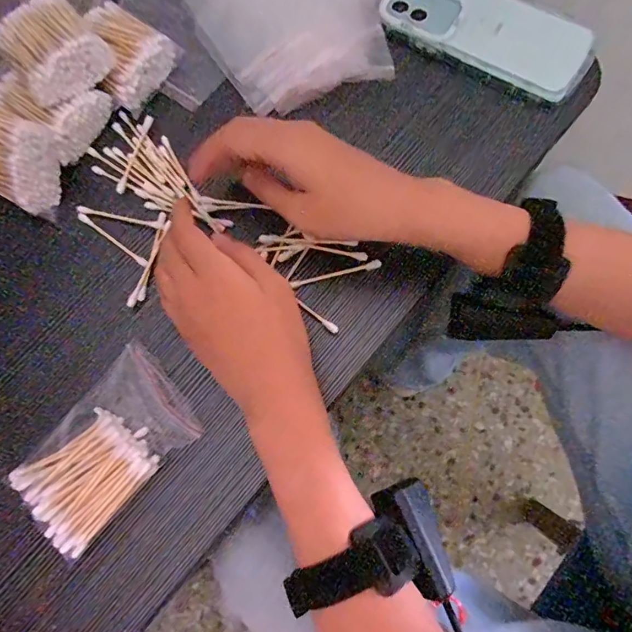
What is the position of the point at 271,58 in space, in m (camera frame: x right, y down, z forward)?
(-0.034, -0.200, 0.356)

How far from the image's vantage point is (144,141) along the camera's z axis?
0.350 meters

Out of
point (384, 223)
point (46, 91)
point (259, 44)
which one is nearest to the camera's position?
point (384, 223)

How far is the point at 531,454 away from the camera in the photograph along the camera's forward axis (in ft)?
2.378

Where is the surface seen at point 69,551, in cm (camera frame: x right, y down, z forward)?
(-14.7, 14.1, 24.8)

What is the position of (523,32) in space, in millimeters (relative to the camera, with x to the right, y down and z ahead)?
(164, -221, 354)

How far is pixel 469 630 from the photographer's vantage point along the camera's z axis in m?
0.285

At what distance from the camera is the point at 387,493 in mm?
259

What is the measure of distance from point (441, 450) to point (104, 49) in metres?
0.693

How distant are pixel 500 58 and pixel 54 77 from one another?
0.327 meters

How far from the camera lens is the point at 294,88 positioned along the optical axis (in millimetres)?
352

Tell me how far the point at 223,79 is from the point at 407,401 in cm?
57.7

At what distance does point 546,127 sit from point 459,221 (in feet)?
0.516

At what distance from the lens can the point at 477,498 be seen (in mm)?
698

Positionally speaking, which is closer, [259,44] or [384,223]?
[384,223]

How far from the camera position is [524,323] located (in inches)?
11.56

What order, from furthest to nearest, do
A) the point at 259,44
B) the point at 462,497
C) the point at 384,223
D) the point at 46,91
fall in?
the point at 462,497 > the point at 259,44 > the point at 46,91 > the point at 384,223

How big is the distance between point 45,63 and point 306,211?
21.0cm

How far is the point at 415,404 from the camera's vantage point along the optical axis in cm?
75.4

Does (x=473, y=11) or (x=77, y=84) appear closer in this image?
(x=77, y=84)

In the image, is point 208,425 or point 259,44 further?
point 259,44

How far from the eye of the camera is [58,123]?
32.7 cm

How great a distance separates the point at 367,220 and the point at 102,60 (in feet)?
0.758
